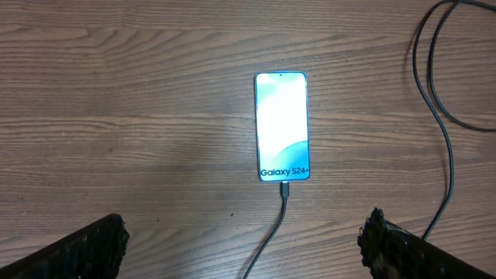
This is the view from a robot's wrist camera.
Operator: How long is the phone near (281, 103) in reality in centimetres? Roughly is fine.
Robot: About 16 cm, I think.
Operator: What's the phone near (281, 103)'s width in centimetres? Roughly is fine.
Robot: Probably around 7 cm.
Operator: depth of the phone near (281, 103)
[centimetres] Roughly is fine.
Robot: Its depth is about 36 cm.
